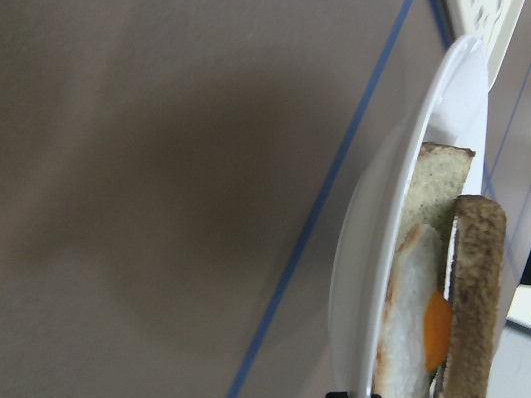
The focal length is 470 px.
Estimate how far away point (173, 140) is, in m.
0.165
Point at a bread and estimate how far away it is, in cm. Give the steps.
Location: (481, 219)
Edge pixels: (452, 301), (497, 305)
Apparent size = √((497 − 452)² + (305 − 301)²) = 45 px
Real size ≈ 1.5 cm
Distance = focal length × real size ÷ apparent size = 470 × 1.5 ÷ 45 = 15.7 cm
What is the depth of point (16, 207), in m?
0.127
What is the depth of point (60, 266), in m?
0.142
